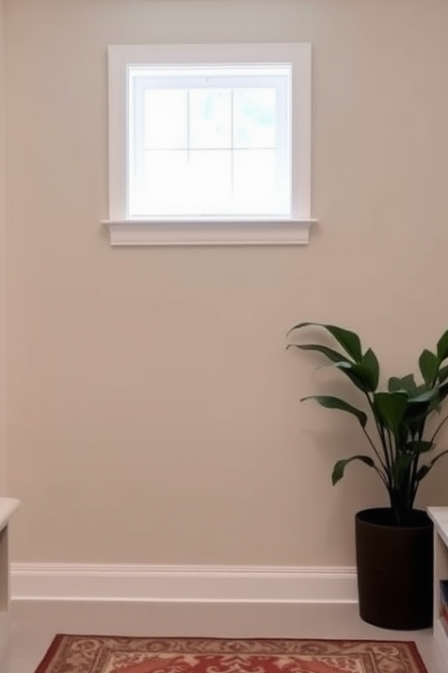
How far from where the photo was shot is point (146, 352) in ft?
14.3

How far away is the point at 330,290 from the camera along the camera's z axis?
435cm

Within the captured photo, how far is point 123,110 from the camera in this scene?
170 inches

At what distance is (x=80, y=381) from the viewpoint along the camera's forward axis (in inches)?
172

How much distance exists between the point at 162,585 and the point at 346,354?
1208mm

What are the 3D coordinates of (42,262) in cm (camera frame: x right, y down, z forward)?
(-75, -30, 437)

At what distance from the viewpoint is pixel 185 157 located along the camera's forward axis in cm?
442

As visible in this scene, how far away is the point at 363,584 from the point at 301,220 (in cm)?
145

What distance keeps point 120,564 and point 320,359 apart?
3.86ft

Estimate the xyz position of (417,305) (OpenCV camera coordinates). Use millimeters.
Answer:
(781, -124, 4349)

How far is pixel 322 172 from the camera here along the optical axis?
4.33 metres

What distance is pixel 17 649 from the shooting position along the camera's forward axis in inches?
149

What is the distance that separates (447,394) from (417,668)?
1.10m

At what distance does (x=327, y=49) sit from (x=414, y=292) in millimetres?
1038

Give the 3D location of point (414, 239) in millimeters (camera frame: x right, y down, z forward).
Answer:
(768, -389, 4338)

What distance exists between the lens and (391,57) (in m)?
4.30

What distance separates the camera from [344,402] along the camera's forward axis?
409 cm

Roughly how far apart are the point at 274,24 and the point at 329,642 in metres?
2.41
